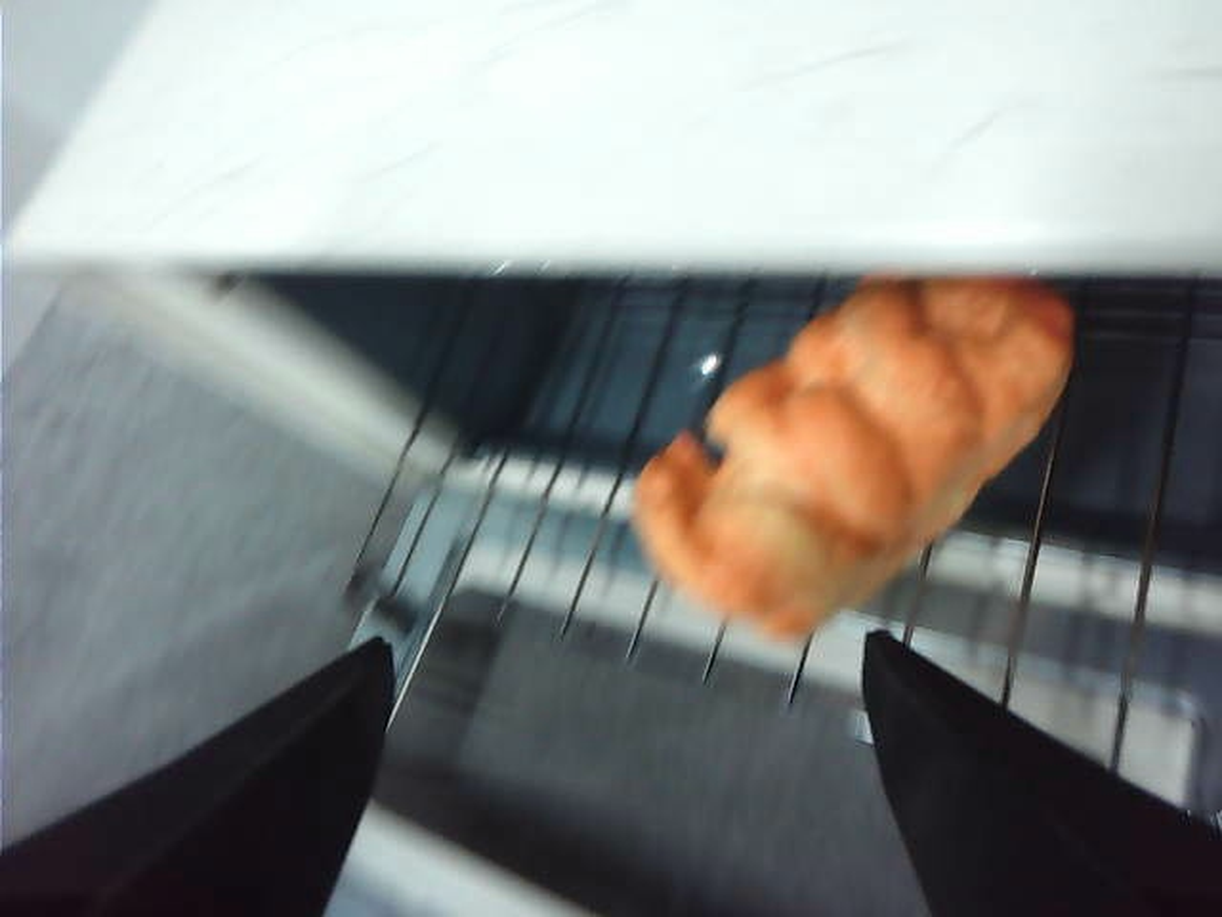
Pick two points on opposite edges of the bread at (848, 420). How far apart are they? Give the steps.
Physical span ≈ 5.5 cm
Edges: (787, 351), (946, 529)
Span in the image = √((946 - 787)² + (529 - 351)²) = 239 px
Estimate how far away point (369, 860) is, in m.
0.329
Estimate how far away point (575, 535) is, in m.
0.349
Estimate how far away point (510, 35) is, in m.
0.154
